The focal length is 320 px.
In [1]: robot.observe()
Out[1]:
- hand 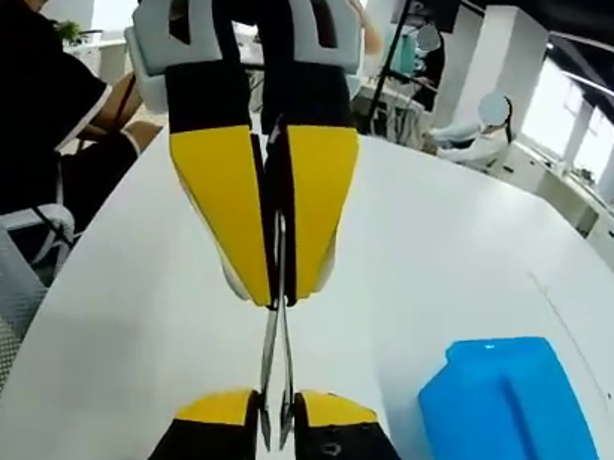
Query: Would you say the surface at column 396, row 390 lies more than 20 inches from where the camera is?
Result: No.
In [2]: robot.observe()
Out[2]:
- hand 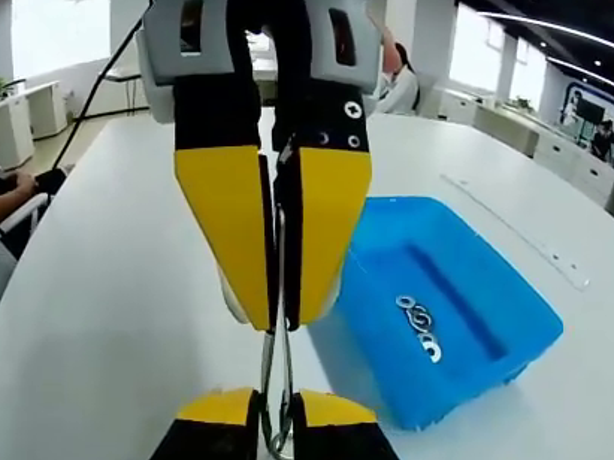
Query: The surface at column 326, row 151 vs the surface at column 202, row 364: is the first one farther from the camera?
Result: No.
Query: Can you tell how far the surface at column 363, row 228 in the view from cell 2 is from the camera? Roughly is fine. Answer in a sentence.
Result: It's roughly 10 inches from the lens.
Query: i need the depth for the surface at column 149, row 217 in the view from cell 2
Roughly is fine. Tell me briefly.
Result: Approximately 11 inches.
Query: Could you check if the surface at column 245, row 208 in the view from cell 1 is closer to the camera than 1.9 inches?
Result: No.
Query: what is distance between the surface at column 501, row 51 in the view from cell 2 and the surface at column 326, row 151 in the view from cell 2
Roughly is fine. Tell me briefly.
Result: Best guess: 252 inches.
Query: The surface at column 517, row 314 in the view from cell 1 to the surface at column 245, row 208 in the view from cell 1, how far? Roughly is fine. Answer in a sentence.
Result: They're about 14 inches apart.
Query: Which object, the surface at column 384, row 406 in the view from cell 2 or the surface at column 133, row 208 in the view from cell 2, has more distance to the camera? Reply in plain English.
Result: Looks like the surface at column 133, row 208 in the view from cell 2.
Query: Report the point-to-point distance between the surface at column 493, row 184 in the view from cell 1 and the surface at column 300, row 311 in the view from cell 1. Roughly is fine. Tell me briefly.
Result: Estimated: 31 inches.
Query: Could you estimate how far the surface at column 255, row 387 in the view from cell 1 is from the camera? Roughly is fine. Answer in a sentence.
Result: Its depth is about 7 inches.
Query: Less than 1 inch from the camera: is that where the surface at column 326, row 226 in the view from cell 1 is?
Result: No.
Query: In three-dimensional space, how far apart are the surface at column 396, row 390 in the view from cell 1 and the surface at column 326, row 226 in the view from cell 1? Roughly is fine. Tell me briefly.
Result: Roughly 7 inches.
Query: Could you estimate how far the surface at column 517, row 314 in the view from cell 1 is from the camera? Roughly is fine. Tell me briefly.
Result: Approximately 12 inches.
